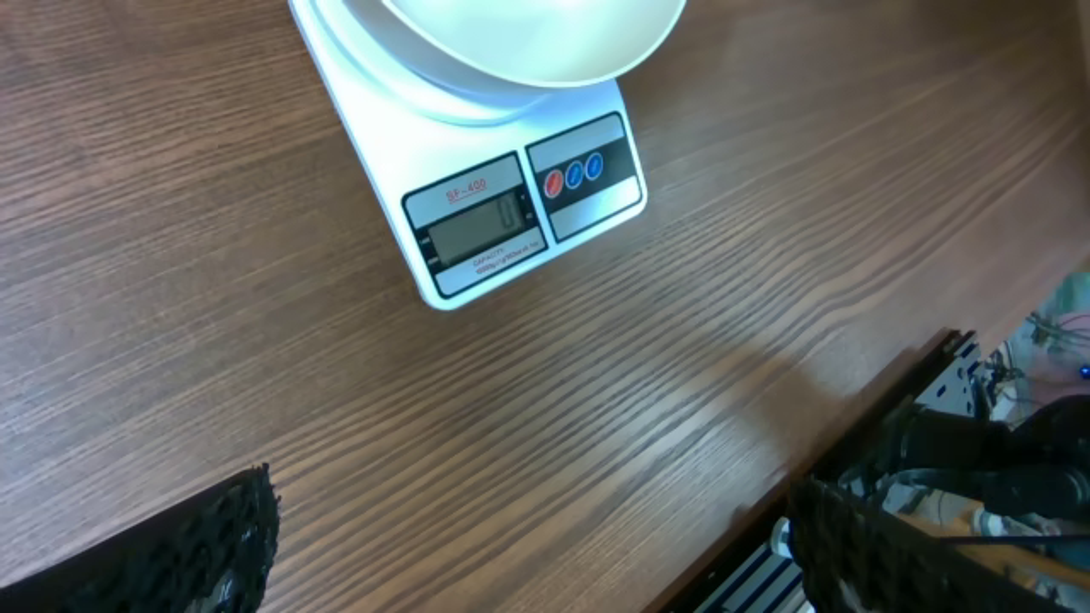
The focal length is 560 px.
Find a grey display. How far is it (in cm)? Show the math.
Pixel: (489, 222)
Edge pixels: (434, 248), (518, 209)
Span in the image = √((518 − 434)² + (248 − 209)²) = 93 px
Actual span ≈ 4.9 cm
Depth = focal length × actual span ÷ span in the image = 560 × 4.9 ÷ 93 = 29.5 cm
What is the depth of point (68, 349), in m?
0.218
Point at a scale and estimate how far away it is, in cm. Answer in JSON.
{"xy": [504, 172], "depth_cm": 28.3}
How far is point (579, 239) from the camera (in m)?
0.314
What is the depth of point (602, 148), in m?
0.313
